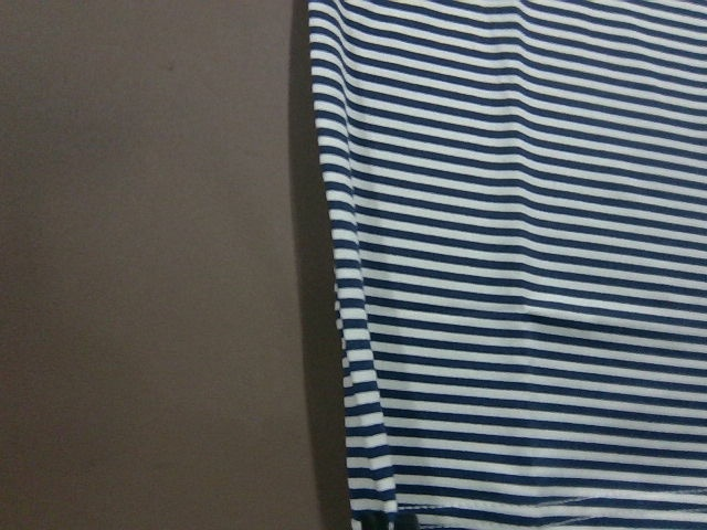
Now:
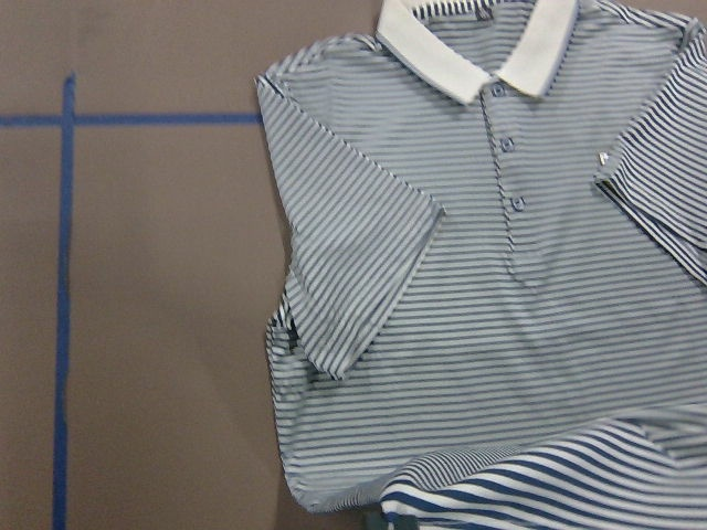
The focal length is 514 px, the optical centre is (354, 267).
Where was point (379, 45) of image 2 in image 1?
out of view
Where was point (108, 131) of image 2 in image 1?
out of view
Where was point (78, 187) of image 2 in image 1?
out of view
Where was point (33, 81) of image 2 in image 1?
out of view
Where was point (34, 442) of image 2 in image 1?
out of view
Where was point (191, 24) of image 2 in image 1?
out of view
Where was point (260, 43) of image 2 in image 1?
out of view
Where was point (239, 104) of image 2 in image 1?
out of view
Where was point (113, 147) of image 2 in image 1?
out of view
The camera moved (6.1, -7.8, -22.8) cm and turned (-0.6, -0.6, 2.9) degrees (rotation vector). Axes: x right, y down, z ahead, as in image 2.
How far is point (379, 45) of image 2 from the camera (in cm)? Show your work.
Same point in image 1: out of view, so can't triangulate
Estimated depth ~ 45.9 cm
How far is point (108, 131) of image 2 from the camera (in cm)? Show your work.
Same point in image 1: out of view, so can't triangulate
Estimated depth ~ 41.6 cm
